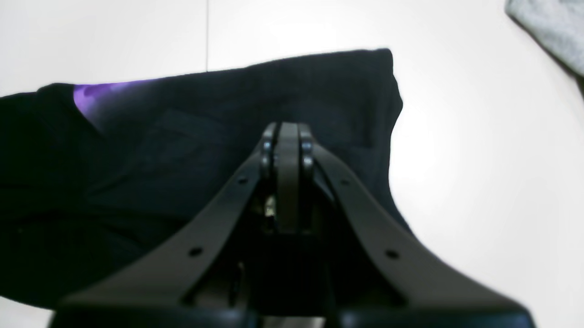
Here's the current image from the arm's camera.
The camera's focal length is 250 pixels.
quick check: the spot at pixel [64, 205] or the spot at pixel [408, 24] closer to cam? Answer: The spot at pixel [64, 205]
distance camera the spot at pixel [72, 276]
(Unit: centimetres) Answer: About 15.8cm
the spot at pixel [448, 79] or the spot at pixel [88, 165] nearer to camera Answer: The spot at pixel [88, 165]
